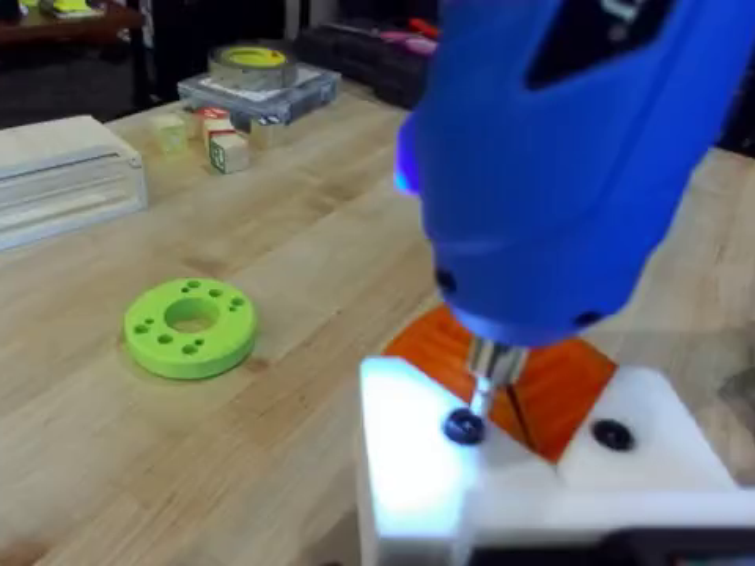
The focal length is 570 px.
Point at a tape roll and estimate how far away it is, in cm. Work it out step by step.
Pixel: (250, 68)
Edge pixels: (209, 67), (294, 67)
Size in pixels = 294 − 209 = 85 px
True size ≈ 10.7 cm
Depth = focal length × true size / size in pixels = 570 × 10.7 / 85 = 71.8 cm
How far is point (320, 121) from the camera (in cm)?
74.9
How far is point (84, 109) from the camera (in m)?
2.85
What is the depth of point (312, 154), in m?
0.67
